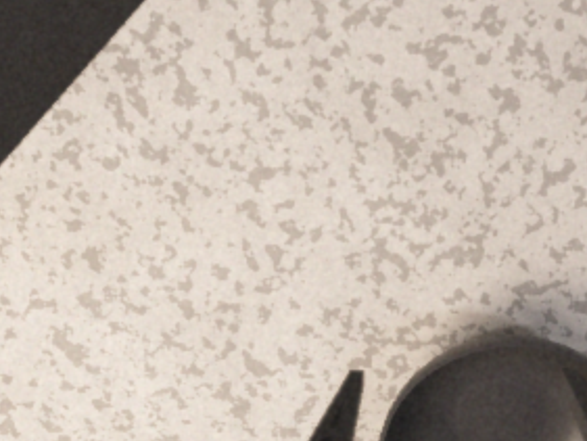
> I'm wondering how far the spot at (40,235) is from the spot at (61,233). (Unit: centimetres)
1.3 centimetres
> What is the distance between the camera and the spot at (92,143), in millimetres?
324 millimetres
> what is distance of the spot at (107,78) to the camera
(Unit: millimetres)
310 millimetres
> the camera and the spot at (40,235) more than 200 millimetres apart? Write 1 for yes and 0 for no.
1
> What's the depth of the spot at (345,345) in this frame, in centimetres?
31.6 centimetres
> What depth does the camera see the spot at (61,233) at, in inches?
13.6 inches
